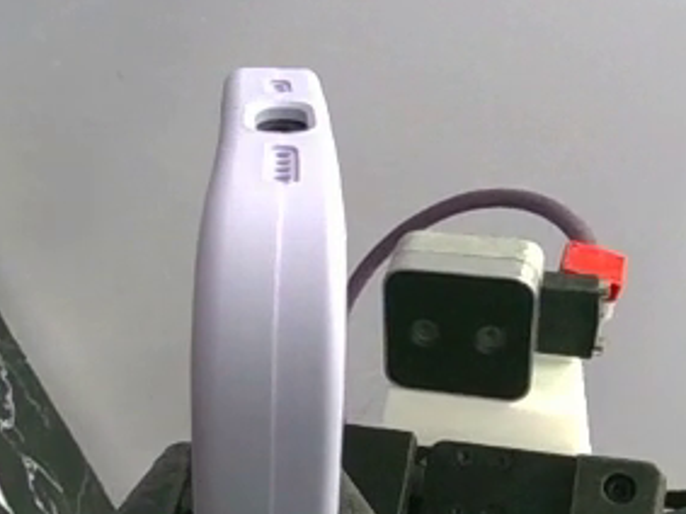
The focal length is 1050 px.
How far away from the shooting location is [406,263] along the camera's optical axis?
290 millimetres

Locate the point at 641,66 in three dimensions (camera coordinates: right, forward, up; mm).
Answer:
(186, 685, 118)

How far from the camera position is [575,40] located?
0.689m

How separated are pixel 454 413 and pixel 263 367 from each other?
0.709 feet

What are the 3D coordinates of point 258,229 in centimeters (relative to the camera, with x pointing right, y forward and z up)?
(-0.8, 9.2, 0.2)

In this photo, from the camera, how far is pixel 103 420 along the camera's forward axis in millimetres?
771

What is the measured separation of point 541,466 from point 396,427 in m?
0.047

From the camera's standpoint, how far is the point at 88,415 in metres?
0.767

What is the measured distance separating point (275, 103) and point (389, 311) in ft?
0.601

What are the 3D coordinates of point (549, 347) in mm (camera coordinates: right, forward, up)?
(56, 292, -25)

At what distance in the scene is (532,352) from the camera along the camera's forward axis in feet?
0.954

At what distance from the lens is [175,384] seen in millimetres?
773

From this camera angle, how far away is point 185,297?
2.497ft

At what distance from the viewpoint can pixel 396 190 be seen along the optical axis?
726 mm

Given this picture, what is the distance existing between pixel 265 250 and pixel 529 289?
20.0 centimetres

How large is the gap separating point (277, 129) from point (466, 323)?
0.603ft

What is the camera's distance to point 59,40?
2.438ft
